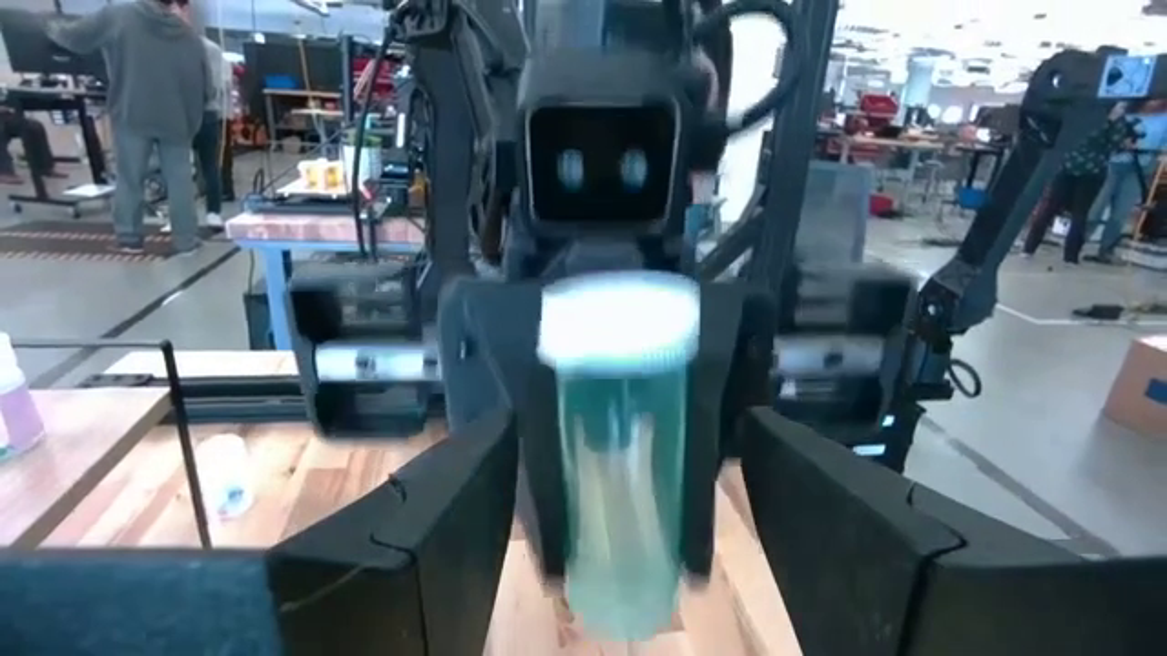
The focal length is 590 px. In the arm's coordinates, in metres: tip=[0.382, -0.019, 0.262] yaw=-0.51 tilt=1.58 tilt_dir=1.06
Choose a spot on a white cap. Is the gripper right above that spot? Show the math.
White cap: pixel (622, 317)
Spot straight below the gripper: (642, 435)
Offset right in the image ≈ -0.005 m
Offset up in the image ≈ 0.004 m
Image right, in the arm's axes = (cos(yaw), sin(yaw)) = (cos(-0.51), sin(-0.51)) = (0.873, -0.488)
Image up, in the arm's axes = (-sin(yaw), cos(yaw)) = (0.488, 0.873)
Move = offset right × image right + offset up × image up = -0.005 × (0.873, -0.488) + 0.004 × (0.488, 0.873) = (-0.002, 0.006) m
New position = tip + move = (0.382, -0.019) + (-0.002, 0.006) = (0.380, -0.013) m
Length of the move = √((-0.002)² + 0.006²) = 0.006 m
Lined up (within 0.02 m)? 0.006 < 0.02, so yes
